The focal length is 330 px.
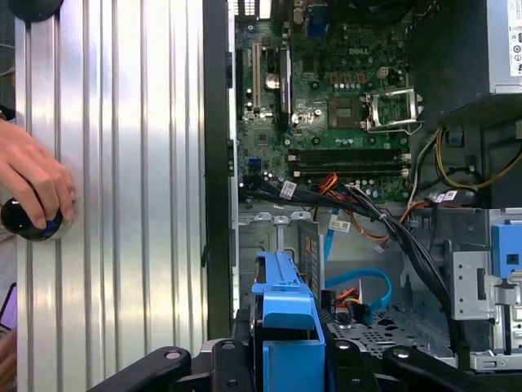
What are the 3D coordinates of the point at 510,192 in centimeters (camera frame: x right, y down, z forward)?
(31.4, -0.9, 39.9)

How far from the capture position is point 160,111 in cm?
44.7

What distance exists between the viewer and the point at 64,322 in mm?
439

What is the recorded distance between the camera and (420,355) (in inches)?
4.22

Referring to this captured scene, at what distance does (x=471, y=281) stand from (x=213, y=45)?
0.305 meters

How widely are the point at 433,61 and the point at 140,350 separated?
0.530 metres

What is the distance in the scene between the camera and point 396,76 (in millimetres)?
434

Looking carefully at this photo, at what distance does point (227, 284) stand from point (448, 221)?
0.249m

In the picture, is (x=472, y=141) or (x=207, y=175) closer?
(x=207, y=175)

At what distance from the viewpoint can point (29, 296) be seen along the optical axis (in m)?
0.440

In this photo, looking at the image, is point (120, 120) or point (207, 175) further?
point (120, 120)

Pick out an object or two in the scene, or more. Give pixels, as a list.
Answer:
- loose blue wire (386, 288)

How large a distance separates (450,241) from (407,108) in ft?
0.611

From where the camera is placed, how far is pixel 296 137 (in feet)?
1.418

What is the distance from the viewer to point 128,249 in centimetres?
44.3

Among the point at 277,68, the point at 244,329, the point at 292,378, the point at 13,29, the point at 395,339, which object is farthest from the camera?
the point at 13,29

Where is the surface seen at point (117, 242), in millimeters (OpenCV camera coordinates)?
(-196, 59, 445)

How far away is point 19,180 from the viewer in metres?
0.375
